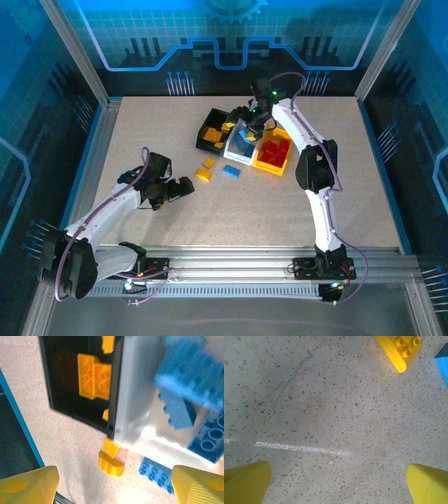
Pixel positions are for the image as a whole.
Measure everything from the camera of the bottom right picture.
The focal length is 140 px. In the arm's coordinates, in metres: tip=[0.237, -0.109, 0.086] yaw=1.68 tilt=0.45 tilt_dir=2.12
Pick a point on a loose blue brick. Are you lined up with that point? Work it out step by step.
Loose blue brick: pixel (442, 365)
Going straight down, the gripper lands at: (312, 432)
Offset right in the picture ≈ 0.195 m
Offset up in the picture ≈ 0.079 m
Picture right, in the arm's axes = (cos(yaw), sin(yaw)) = (cos(1.68), sin(1.68)) = (-0.109, 0.994)
Picture up, in the arm's axes = (-sin(yaw), cos(yaw)) = (-0.994, -0.109)
Move = offset right · picture right + offset up · picture up = 0.195 · (-0.109, 0.994) + 0.079 · (-0.994, -0.109) = (-0.100, 0.185) m
Target = tip + move = (0.237, -0.109) + (-0.100, 0.185) = (0.137, 0.076) m
Distance to move = √((-0.100)² + 0.185²) = 0.210 m
Lined up (within 0.02 m)? 0.210 ≥ 0.02, so no
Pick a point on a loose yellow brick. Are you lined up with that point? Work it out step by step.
Loose yellow brick: pixel (401, 350)
Going straight down, the gripper lands at: (312, 432)
Offset right in the picture ≈ 0.100 m
Offset up in the picture ≈ 0.091 m
Picture right, in the arm's axes = (cos(yaw), sin(yaw)) = (cos(1.68), sin(1.68)) = (-0.109, 0.994)
Picture up, in the arm's axes = (-sin(yaw), cos(yaw)) = (-0.994, -0.109)
Move = offset right · picture right + offset up · picture up = 0.100 · (-0.109, 0.994) + 0.091 · (-0.994, -0.109) = (-0.101, 0.089) m
Target = tip + move = (0.237, -0.109) + (-0.101, 0.089) = (0.136, -0.020) m
Distance to move = √((-0.101)² + 0.089²) = 0.135 m
Lined up (within 0.02 m)? 0.135 ≥ 0.02, so no
